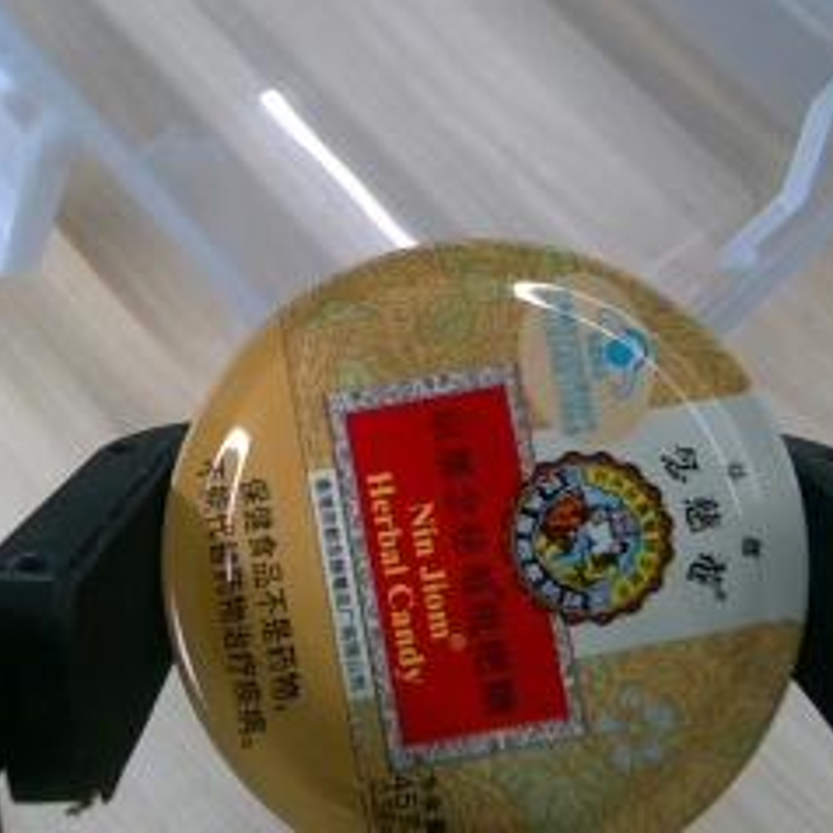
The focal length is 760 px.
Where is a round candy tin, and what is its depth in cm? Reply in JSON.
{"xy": [488, 579], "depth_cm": 6.9}
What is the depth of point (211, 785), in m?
0.21
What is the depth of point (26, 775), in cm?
6.5
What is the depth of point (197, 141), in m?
0.26
